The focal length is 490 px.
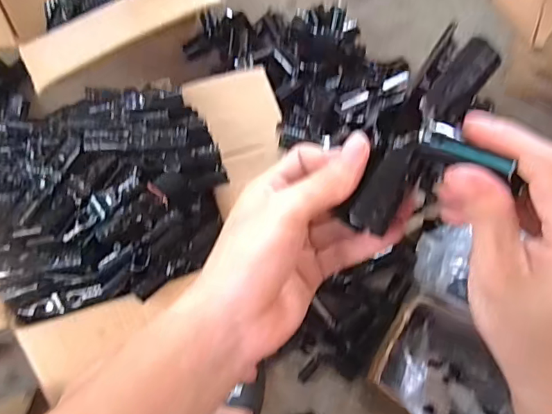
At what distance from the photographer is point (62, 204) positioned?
0.607 m

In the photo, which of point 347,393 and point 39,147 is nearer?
point 39,147

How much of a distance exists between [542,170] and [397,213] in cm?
8.1

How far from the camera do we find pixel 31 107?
2.344 ft

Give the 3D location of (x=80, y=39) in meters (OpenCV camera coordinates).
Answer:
(-0.295, -0.251, 0.739)

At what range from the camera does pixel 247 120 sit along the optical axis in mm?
737

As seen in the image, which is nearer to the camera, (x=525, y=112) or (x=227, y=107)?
(x=227, y=107)

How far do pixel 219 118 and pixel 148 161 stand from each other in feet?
0.488

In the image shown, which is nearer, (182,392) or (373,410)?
(182,392)

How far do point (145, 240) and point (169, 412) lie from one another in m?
0.390

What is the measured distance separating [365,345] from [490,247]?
20.90 inches

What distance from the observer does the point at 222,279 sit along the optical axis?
0.257 meters

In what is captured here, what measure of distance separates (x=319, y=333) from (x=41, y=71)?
1.856ft

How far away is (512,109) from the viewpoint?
893 mm

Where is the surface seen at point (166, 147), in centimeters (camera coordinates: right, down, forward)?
(-14.1, -7.6, 62.8)

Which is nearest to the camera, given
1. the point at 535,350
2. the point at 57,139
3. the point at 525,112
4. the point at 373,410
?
the point at 535,350

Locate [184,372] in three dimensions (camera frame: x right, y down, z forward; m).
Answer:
(-0.049, 0.089, 0.259)

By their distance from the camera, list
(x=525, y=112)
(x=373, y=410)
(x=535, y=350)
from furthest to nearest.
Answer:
(x=525, y=112) → (x=373, y=410) → (x=535, y=350)

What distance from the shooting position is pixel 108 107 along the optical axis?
67.4 centimetres

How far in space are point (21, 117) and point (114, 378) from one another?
1.846ft

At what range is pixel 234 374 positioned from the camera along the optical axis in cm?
27.7

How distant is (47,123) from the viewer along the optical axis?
675mm

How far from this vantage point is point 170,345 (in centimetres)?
25.5
